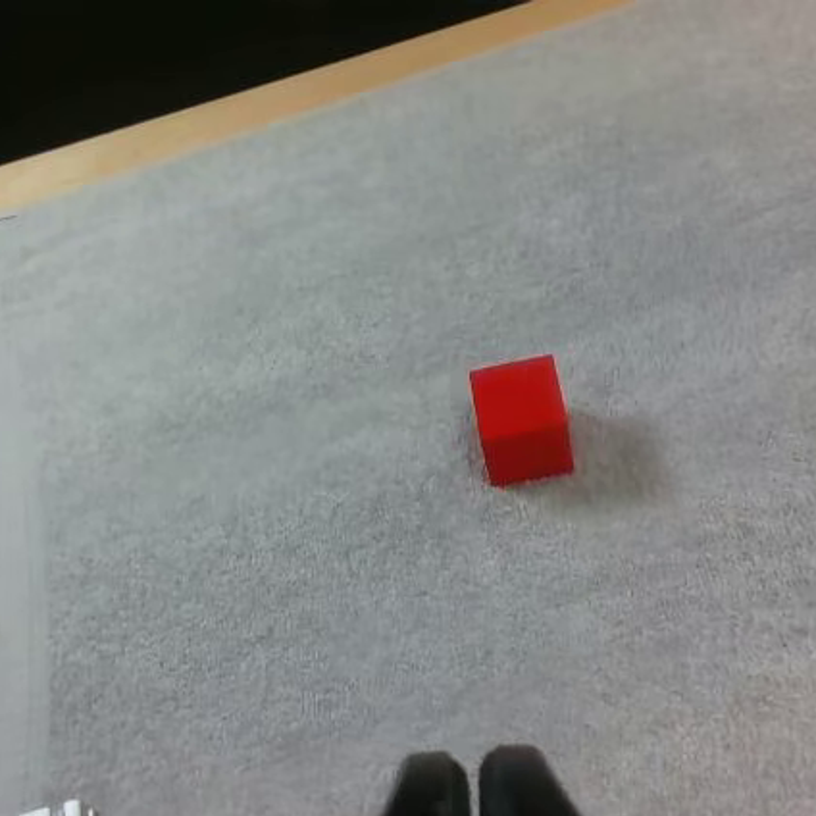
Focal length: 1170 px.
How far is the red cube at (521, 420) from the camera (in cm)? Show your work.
Real size ≈ 5.4 cm
Opposite edges: (510, 361), (533, 479)
Size in the image = sqrt((533 - 510)^2 + (479 - 361)^2) = 120 px
Depth = focal length * real size / size in the image = 1170 * 5.4 / 120 = 52.6 cm
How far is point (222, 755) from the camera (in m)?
0.486
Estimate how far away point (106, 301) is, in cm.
66.3
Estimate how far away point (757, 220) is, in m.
0.595
